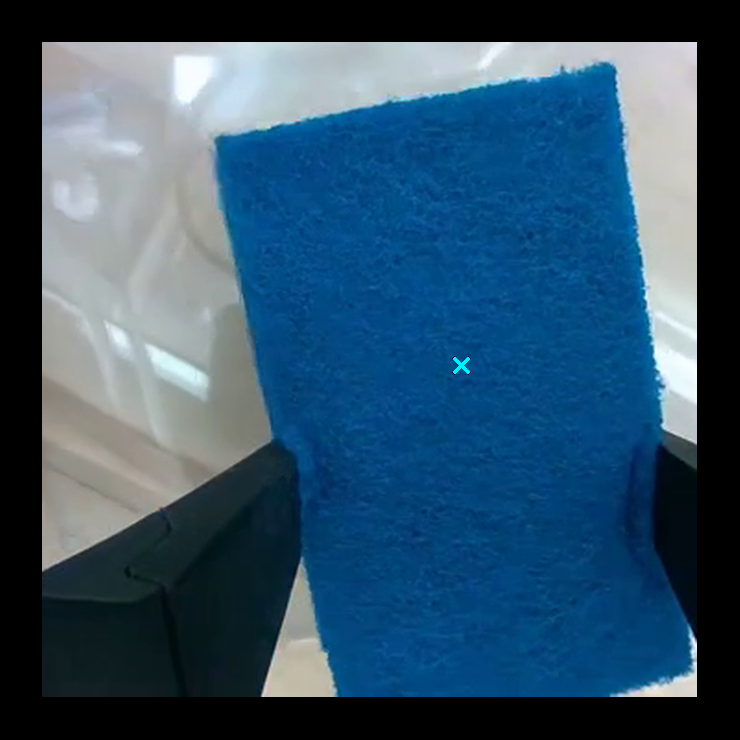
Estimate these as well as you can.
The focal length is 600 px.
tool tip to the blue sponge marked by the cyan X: 1.0 inches.
